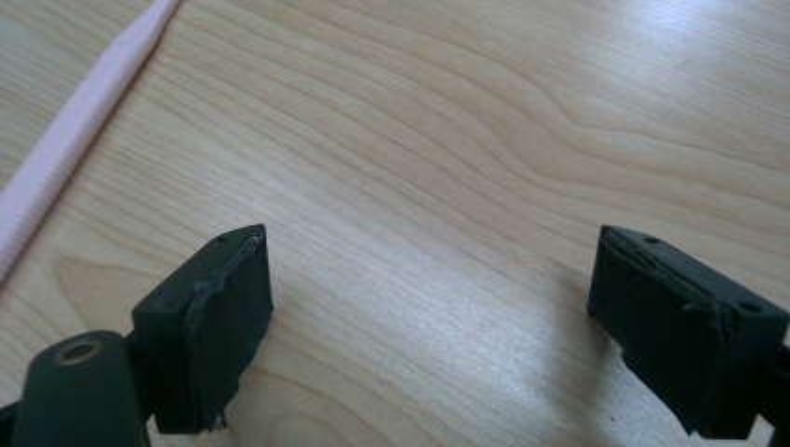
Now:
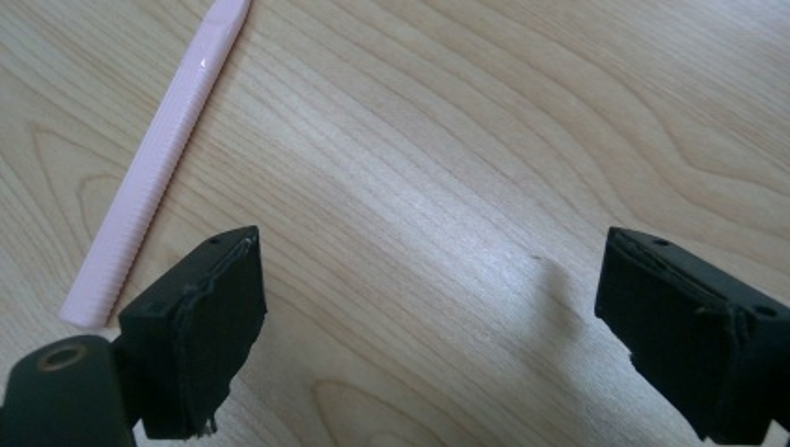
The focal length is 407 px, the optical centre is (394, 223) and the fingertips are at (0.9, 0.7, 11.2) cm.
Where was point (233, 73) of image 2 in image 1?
[141, 88]
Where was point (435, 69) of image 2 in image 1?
[336, 70]
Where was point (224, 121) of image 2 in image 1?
[128, 129]
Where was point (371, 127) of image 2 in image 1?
[277, 121]
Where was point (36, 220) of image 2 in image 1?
out of view
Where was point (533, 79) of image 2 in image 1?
[427, 69]
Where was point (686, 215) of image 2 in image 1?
[581, 165]
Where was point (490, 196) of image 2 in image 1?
[395, 168]
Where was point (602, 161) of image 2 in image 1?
[498, 128]
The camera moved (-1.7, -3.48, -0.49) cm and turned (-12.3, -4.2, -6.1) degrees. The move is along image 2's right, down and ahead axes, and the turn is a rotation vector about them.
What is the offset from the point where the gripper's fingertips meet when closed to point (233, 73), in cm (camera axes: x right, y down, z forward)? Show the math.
In image 1: (141, 88)
Lens distortion: small
With the camera's turn undone = (141, 88) rotated by (12.3, 4.2, 6.1) degrees = (178, -37)
Disparity in y = -37 − 73 = -110 px
Pixels from centre = -37 − 223 = -260 px
Depth = (focal length × move down − pixels from centre × move ahead) ÷ disparity = (407 × (-3.48) − (-260) × (-0.49)) ÷ (-110) = (-1416.36 − 127.4) ÷ (-110) = -1543.76 ÷ (-110) = 14.0 cm
Right of the camera = (x − centre x) × depth ÷ focal length = (233 − 394) × 14.0 ÷ 407 = -5.5 cm
Down from the camera = (y − centre y) × depth ÷ focal length = (73 − 223) × 14.0 ÷ 407 = -5.2 cm
From the fingertips = (right, down, depth) − fingertips = (-5.5, -5.2, 14.0) − (0.9, 0.7, 11.2) = (-6.4, -5.9, 2.8) cm
If I closed now, would that point be between the fingertips? no
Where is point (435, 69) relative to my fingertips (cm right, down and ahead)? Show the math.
In image 1: (336, 70)
Lens distortion: small
With the camera's turn undone = (336, 70) rotated by (12.3, 4.2, 6.1) degrees = (385, -43)
Disparity in y = -43 − 69 = -112 px
Pixels from centre = -43 − 223 = -266 px
Depth = (focal length × move down − pixels from centre × move ahead) ÷ disparity = (407 × (-3.48) − (-266) × (-0.49)) ÷ (-112) = (-1416.36 − 130.34) ÷ (-112) = -1546.7 ÷ (-112) = 13.8 cm
Right of the camera = (x − centre x) × depth ÷ focal length = (435 − 394) × 13.8 ÷ 407 = 1.4 cm
Down from the camera = (y − centre y) × depth ÷ focal length = (69 − 223) × 13.8 ÷ 407 = -5.2 cm
From the fingertips = (right, down, depth) − fingertips = (1.4, -5.2, 13.8) − (0.9, 0.7, 11.2) = (0.5, -5.9, 2.6) cm
If I closed now, would that point be between the fingertips? no
